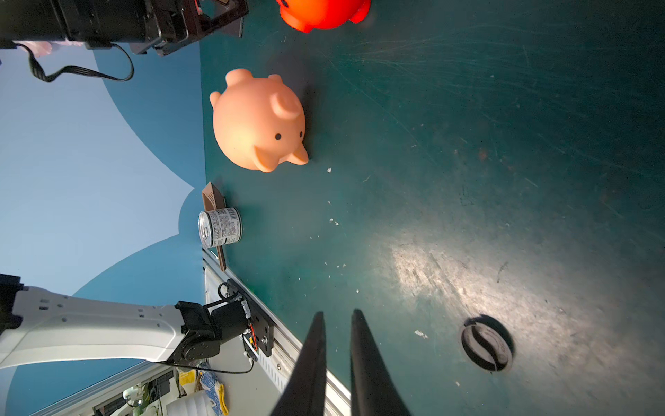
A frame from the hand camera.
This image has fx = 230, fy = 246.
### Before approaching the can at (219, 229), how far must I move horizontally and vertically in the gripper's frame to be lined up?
22.6 cm to the left, 17.1 cm down

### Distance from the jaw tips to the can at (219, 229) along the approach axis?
32.7 cm

